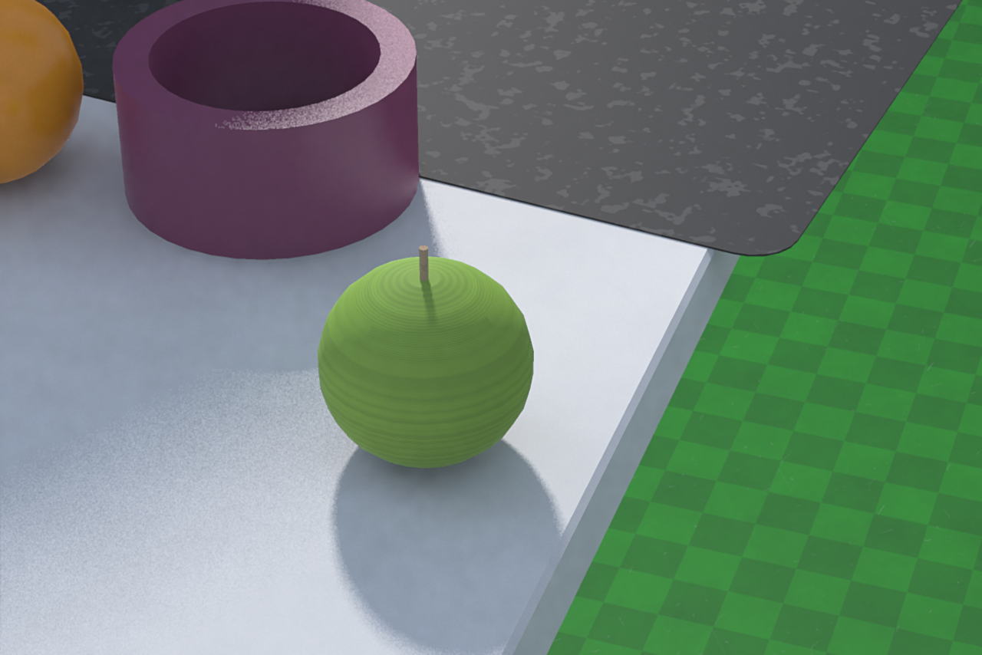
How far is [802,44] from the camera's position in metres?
0.91

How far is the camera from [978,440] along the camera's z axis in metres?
2.06

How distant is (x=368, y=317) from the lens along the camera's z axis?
670mm

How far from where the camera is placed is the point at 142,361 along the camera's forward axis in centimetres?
74.1

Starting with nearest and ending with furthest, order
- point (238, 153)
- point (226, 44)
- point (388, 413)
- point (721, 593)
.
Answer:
point (388, 413) → point (238, 153) → point (226, 44) → point (721, 593)

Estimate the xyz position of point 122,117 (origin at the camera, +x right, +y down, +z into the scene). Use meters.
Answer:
(-0.119, -0.068, 0.791)

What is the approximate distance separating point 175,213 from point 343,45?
0.09 metres

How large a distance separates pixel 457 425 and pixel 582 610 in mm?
1232

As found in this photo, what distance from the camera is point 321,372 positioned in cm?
68.2

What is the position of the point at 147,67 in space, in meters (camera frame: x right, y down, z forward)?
(-0.111, -0.084, 0.793)

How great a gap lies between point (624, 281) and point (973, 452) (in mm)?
1326

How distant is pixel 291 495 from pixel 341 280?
0.11 meters

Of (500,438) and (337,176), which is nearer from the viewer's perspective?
(500,438)

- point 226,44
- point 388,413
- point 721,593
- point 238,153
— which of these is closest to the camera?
point 388,413

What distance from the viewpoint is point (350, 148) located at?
77.5 centimetres

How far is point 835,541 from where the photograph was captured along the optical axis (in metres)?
1.95

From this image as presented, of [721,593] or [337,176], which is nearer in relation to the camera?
[337,176]

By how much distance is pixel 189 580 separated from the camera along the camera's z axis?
0.66 meters

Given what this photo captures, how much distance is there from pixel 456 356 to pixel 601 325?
103 millimetres

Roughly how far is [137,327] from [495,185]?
13.9cm

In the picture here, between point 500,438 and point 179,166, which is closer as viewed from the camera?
point 500,438

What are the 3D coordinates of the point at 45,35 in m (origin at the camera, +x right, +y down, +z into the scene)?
(-0.146, -0.096, 0.801)

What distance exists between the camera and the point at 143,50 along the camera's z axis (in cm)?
80.3
